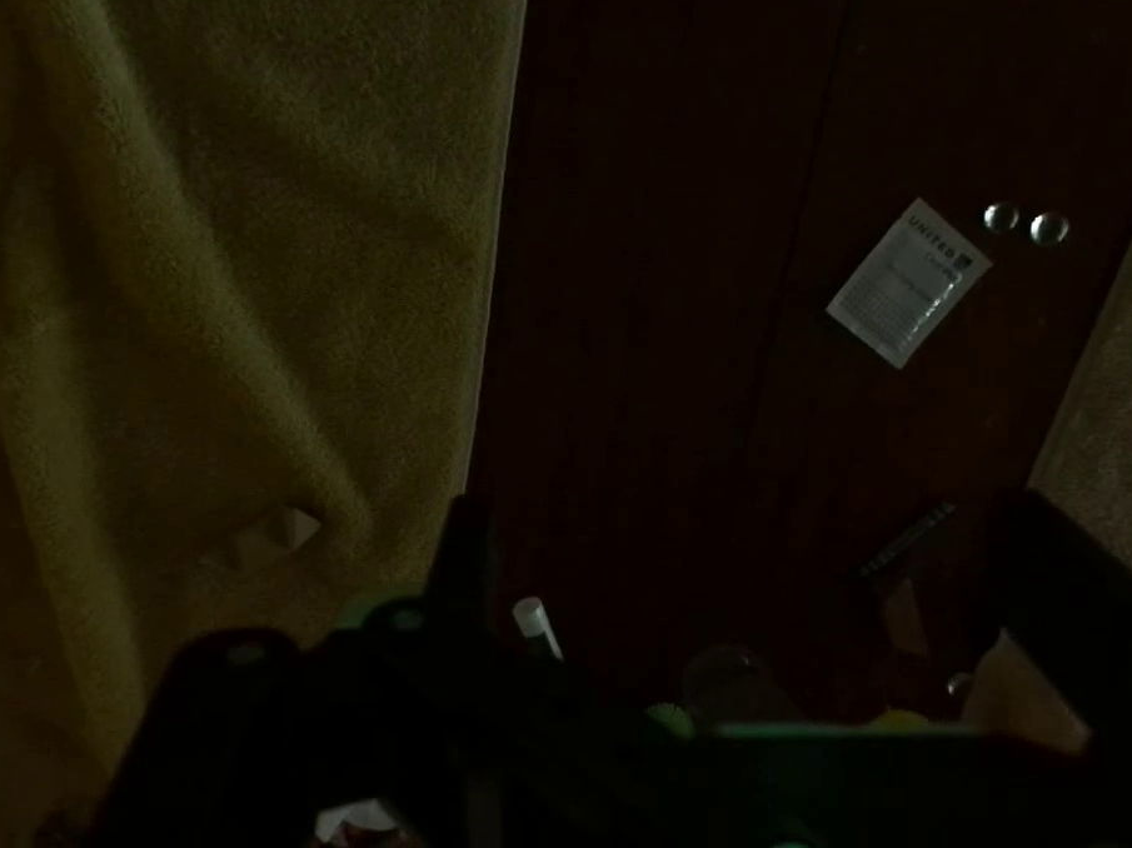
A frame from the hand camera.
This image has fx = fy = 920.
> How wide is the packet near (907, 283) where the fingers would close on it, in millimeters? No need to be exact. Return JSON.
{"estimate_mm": 77}
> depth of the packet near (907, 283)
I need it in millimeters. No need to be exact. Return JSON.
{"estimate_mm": 509}
